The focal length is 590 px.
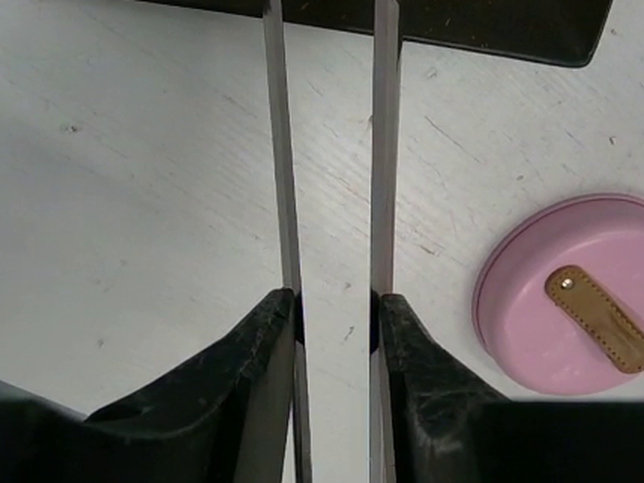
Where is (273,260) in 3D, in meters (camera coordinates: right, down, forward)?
(-0.021, 0.008, 0.270)

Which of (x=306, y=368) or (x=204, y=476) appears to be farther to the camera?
(x=306, y=368)

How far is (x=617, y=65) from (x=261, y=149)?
15.1cm

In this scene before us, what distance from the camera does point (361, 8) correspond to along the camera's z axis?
0.646 ft

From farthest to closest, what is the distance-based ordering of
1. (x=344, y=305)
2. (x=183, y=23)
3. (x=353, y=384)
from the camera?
1. (x=353, y=384)
2. (x=344, y=305)
3. (x=183, y=23)

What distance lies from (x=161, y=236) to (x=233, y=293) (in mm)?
43

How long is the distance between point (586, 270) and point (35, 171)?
23.7cm

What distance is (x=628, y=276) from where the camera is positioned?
0.849ft

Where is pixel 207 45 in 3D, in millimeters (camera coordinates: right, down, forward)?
(-42, -73, 223)

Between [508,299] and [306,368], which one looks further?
[306,368]

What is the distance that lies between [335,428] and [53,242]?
17.4 cm

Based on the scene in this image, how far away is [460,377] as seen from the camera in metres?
0.09

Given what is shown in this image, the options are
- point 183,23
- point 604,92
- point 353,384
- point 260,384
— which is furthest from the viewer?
point 353,384

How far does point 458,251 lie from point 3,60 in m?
0.20

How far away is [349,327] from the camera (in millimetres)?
293

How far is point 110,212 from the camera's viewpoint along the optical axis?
254mm

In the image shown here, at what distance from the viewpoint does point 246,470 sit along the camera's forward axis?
0.09m

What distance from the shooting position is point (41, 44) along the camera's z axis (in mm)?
219

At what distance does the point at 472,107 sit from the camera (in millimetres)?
241

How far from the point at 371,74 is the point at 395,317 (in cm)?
13.6

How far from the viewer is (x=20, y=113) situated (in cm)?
23.1

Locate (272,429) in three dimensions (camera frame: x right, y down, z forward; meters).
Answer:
(-0.009, 0.035, 0.111)

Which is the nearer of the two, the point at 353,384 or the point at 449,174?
the point at 449,174
